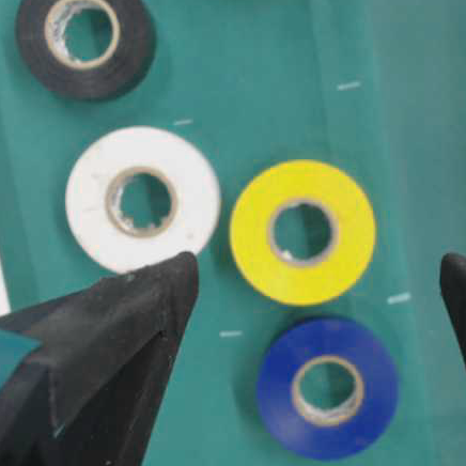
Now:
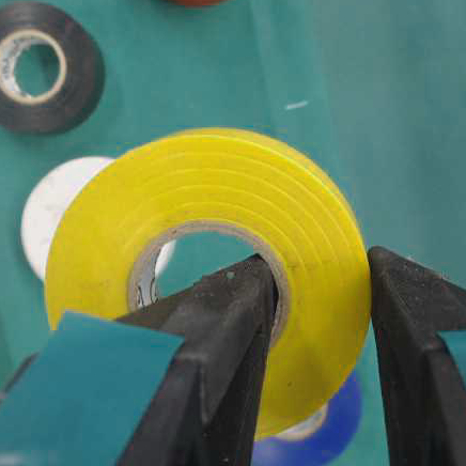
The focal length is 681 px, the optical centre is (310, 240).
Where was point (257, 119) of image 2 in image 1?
[308, 99]
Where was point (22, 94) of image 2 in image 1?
[72, 59]
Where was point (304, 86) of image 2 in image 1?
[357, 68]
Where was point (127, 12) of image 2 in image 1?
out of view
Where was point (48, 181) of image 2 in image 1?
[96, 148]
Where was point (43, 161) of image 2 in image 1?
[88, 129]
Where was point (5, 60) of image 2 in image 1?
[57, 23]
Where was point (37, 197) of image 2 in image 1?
[84, 164]
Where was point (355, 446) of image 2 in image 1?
[386, 436]
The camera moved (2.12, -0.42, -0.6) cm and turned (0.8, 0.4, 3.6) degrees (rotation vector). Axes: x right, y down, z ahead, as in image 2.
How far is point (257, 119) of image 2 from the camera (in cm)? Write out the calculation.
Same point in image 1: (308, 99)
Lens distortion: small
With the camera's turn undone = (308, 99) rotated by (-0.8, -0.4, -3.6) degrees = (295, 109)
Disparity in x = 295 − 257 = 38 px
Pixels from centre = 295 − 310 = -15 px
Depth = (focal length × move right − pixels from centre × move ahead) ÷ disparity = (681 × 2.12 − (-15) × (-0.6)) ÷ 38 = (1443.72 − 9) ÷ 38 = 1434.72 ÷ 38 = 37.8 cm
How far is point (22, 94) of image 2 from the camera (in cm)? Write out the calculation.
Same point in image 1: (72, 59)
Lens distortion: small
With the camera's turn undone = (72, 59) rotated by (-0.8, -0.4, -3.6) degrees = (57, 84)
Disparity in x = 57 − 22 = 35 px
Pixels from centre = 57 − 310 = -253 px
Depth = (focal length × move right − pixels from centre × move ahead) ÷ disparity = (681 × 2.12 − (-253) × (-0.6)) ÷ 35 = (1443.72 − 151.8) ÷ 35 = 1291.92 ÷ 35 = 36.9 cm
